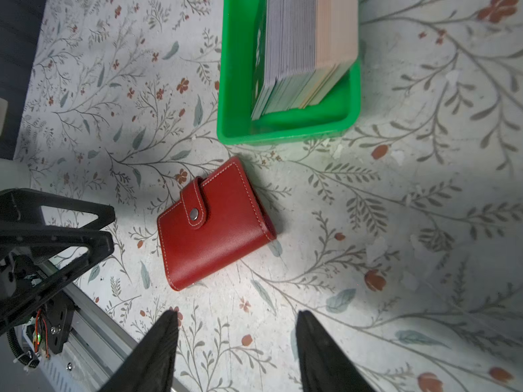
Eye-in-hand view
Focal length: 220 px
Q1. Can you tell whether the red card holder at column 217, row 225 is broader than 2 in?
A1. yes

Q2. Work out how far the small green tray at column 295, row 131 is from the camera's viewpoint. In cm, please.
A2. 14.0 cm

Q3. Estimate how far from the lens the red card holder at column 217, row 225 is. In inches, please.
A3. 7.3 in

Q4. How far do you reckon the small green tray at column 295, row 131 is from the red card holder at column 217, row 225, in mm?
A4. 93 mm

